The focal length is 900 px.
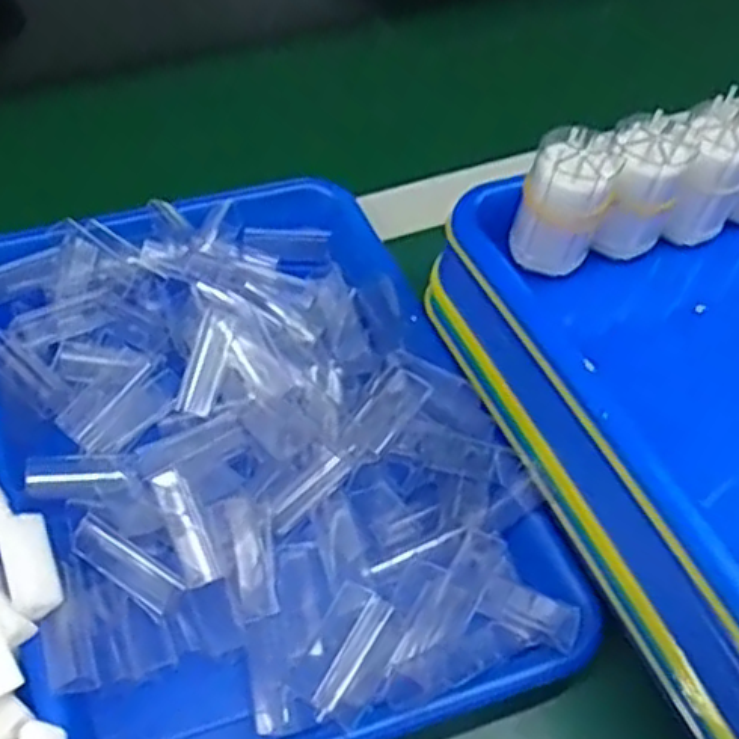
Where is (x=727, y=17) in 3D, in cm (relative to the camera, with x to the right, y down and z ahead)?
(36.1, -35.6, 100.1)

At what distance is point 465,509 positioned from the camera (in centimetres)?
44.1

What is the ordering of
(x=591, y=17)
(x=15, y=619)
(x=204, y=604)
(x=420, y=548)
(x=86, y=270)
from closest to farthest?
(x=15, y=619), (x=204, y=604), (x=420, y=548), (x=86, y=270), (x=591, y=17)

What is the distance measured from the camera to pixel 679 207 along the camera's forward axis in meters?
0.48

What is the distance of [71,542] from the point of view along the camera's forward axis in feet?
1.29

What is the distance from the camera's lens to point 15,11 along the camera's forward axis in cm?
76.9

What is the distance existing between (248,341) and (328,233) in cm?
10.9

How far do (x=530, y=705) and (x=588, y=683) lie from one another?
2.8 cm

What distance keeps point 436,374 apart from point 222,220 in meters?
0.16

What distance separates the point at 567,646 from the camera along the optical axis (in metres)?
0.39

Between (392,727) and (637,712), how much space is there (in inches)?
4.62

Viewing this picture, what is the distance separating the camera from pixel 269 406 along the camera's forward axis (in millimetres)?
457

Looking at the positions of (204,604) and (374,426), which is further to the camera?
(374,426)

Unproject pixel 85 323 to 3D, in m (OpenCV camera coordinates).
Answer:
(-0.154, -0.025, 0.480)

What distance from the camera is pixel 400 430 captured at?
1.478ft

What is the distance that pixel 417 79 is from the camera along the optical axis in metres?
0.95

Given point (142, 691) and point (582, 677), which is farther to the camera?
point (582, 677)

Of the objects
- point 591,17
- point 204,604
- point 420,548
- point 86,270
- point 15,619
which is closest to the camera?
point 15,619

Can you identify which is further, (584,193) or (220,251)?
(220,251)

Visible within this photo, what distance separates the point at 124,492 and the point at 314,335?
5.43 inches

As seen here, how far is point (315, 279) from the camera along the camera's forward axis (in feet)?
1.72

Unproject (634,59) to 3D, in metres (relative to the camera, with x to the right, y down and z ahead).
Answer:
(0.269, -0.316, 0.997)
